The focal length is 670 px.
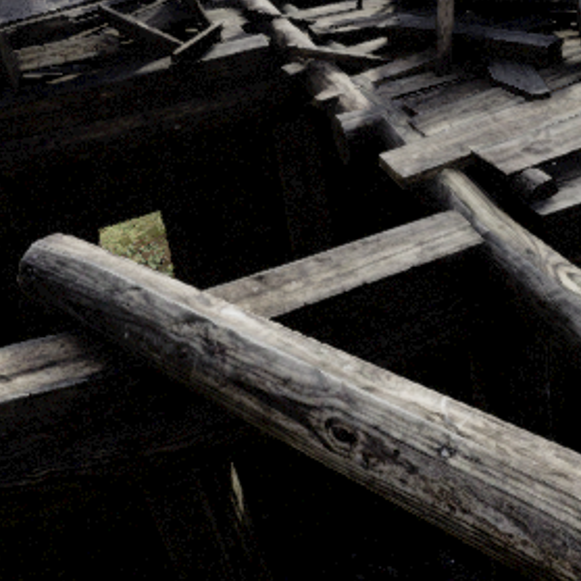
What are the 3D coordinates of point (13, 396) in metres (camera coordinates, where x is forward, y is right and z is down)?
(3.65, -1.39, 0.50)

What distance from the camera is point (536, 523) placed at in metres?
2.35

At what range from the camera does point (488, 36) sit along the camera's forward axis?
18.3 ft

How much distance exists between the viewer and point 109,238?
48.5ft

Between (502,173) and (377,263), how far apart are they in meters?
1.11

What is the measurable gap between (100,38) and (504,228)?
15.5 feet

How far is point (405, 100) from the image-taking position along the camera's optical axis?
5.44 m

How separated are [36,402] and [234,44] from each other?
4.76m

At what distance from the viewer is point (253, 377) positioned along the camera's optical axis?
3.05 meters

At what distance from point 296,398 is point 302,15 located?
21.5 feet

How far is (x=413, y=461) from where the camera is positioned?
2.61m

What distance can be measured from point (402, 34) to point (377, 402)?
4731mm

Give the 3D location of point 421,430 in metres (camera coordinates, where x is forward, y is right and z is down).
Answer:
(2.64, 0.50, 0.49)

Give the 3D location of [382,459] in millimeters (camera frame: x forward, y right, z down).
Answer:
(2690, 355, 605)

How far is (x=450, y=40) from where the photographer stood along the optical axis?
557 centimetres

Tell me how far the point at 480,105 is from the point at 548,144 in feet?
2.66

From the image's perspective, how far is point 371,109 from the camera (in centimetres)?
541

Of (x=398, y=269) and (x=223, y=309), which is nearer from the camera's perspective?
(x=223, y=309)

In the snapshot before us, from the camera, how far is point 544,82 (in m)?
5.10
